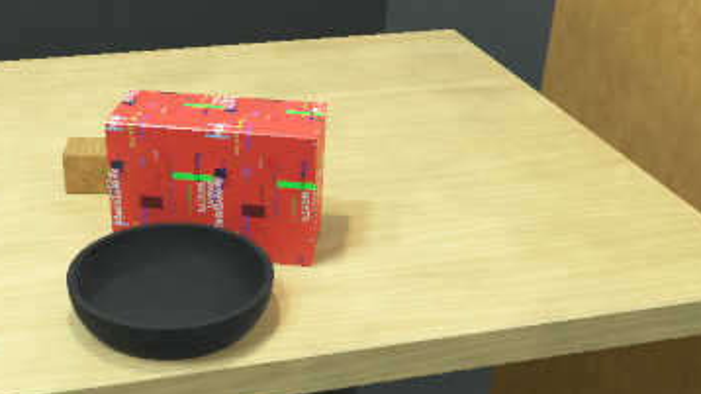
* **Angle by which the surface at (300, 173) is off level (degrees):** 90°
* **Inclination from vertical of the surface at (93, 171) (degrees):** 0°
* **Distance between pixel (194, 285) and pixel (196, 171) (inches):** 2.8 in
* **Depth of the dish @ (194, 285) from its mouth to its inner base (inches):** 1.0 in
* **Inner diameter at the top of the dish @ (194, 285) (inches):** 4.5 in
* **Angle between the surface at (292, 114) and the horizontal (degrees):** 0°
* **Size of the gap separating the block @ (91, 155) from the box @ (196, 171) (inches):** 1.2 in
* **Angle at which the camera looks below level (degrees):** 27°
